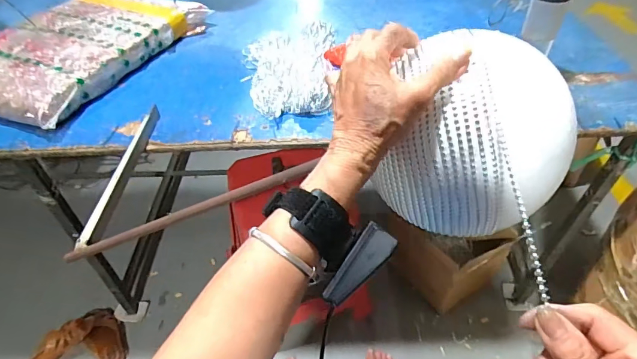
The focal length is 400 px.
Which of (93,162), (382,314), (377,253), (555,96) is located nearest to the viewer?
(377,253)

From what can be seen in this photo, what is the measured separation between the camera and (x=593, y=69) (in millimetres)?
891

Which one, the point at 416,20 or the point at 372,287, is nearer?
the point at 416,20

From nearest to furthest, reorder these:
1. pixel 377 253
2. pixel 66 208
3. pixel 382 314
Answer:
pixel 377 253 < pixel 66 208 < pixel 382 314

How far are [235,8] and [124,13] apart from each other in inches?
12.30

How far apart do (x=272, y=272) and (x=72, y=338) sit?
47.87 inches

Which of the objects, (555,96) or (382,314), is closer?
(555,96)

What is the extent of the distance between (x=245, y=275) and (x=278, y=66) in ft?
2.355

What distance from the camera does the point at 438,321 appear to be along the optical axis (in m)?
1.206

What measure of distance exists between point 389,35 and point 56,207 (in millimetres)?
885

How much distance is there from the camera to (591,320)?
0.238m

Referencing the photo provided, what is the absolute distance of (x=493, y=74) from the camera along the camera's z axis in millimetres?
312

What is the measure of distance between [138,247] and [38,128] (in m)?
0.649

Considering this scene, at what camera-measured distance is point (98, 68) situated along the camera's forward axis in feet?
2.762

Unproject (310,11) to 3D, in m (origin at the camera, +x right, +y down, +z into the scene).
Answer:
(-0.023, -0.484, 1.170)

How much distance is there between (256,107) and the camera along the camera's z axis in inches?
31.57

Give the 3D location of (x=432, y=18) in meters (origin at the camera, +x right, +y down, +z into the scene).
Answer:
(0.311, -0.436, 1.094)

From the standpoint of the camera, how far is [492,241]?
1217 mm

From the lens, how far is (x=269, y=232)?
0.926 feet

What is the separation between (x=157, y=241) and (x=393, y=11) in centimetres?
111.7

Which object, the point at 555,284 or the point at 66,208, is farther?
the point at 555,284

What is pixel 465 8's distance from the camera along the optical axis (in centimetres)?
113.2

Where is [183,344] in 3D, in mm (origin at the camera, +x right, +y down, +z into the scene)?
(-82, 101, 244)
